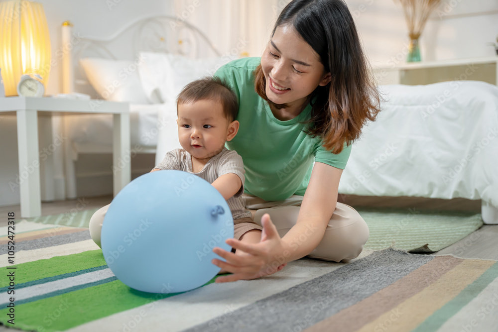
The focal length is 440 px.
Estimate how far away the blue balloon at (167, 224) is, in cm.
78.7
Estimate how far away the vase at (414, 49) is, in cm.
368.6
